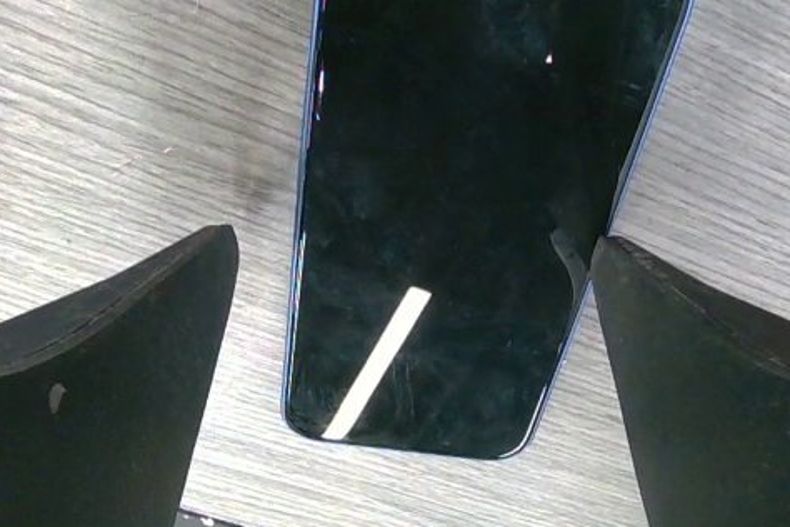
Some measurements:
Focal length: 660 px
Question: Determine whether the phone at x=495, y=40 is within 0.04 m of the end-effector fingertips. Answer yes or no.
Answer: No.

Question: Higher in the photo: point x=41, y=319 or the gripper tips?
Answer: The gripper tips.

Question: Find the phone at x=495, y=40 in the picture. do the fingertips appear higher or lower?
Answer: Lower.

